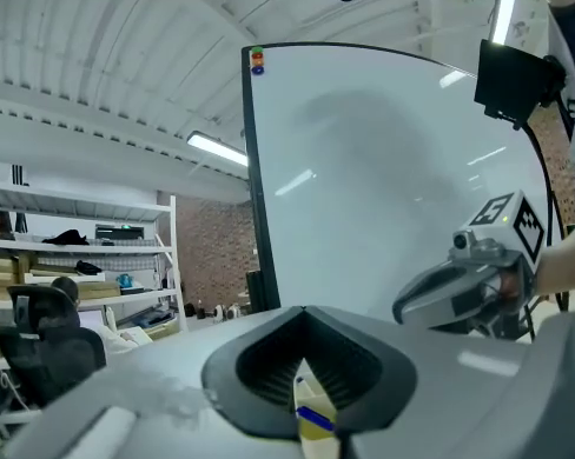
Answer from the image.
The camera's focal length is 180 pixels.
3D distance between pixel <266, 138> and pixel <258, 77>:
0.180 metres
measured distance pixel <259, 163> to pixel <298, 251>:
0.156 metres
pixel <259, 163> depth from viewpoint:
0.278 metres
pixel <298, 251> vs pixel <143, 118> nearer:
Pixel <298, 251>
